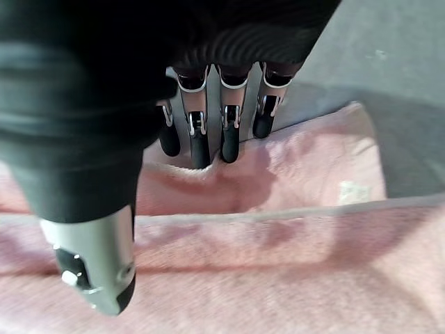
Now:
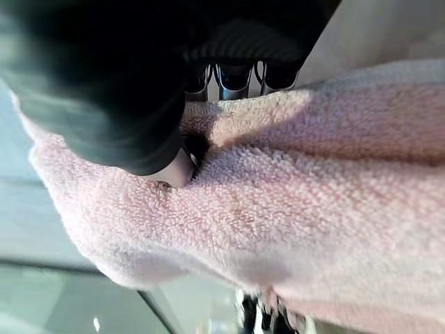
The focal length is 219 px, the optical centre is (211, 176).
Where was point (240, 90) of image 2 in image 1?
on the gripper
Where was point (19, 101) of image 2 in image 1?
out of view
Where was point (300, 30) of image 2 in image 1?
on the gripper
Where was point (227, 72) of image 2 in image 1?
on the gripper
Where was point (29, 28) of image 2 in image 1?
on the gripper
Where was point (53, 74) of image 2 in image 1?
on the gripper
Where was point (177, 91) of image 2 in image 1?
on the gripper
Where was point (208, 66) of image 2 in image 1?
on the gripper
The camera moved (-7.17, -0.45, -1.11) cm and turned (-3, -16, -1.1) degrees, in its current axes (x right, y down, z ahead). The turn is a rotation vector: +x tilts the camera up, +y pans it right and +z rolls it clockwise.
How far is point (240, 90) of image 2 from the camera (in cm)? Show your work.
In image 1: it moves with the camera, so can't triangulate
Depth by eye ≈ 10.9 cm
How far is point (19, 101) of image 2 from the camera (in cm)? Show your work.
In image 1: out of view, so can't triangulate
Depth by eye ≈ 5.5 cm
